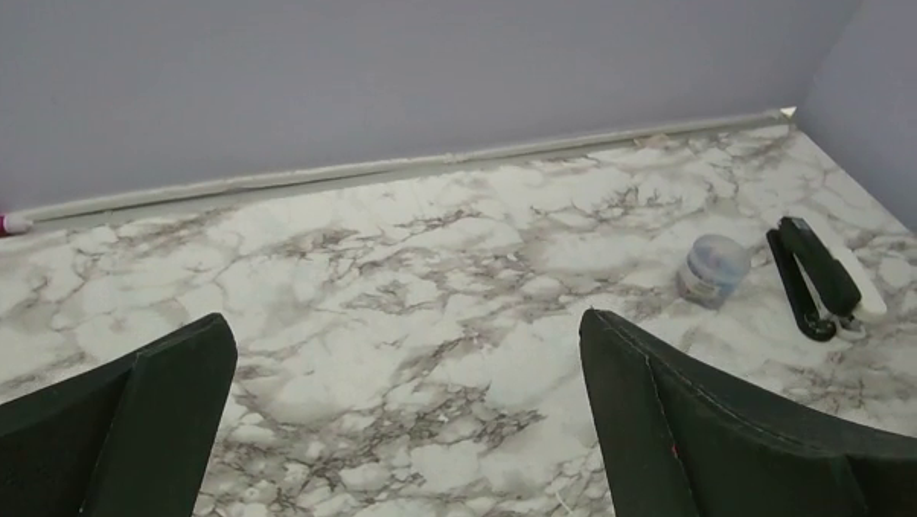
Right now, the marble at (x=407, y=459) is 0.381 m from the gripper tips.
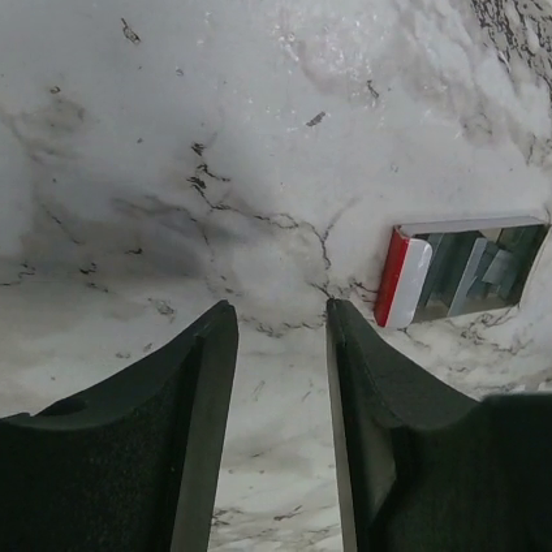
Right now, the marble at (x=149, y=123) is 0.063 m from the gripper tips.
